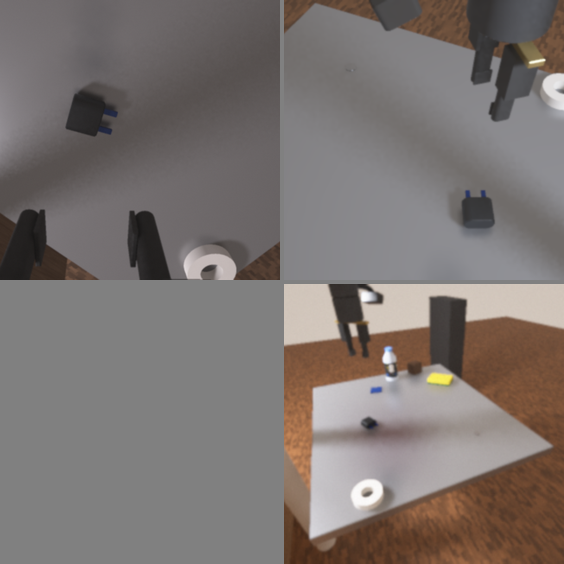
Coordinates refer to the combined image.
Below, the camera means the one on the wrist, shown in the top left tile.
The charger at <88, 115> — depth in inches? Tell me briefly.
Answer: Its depth is about 13.4 in.
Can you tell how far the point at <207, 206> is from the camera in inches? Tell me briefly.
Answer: The camera is 17.1 in from the point at <207, 206>.
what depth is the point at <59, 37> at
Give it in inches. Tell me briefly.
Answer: Depth: 12.9 in.
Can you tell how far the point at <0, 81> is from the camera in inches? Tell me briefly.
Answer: Somewhere near 13.2 in.
